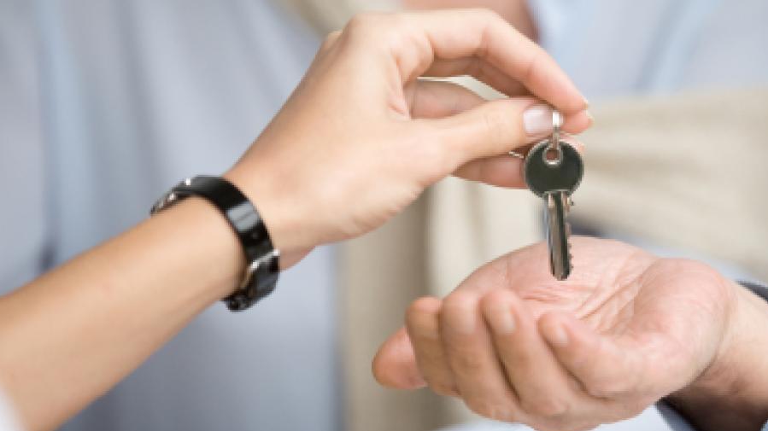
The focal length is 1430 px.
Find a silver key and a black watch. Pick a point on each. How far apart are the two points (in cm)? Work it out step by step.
Silver key: pixel (555, 192), depth ≈ 54.7 cm
Black watch: pixel (244, 230), depth ≈ 49.9 cm
Difference in the image plane ≈ 11.1 cm
Depth difference = 54.7 − 49.9 = 4.8 cm
Total distance = √(difference in the image plane² + depth difference²) = √(11.1² + 4.8²) = 12.1 cm
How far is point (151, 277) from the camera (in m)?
0.486
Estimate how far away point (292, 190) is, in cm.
50.8
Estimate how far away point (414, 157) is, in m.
0.516
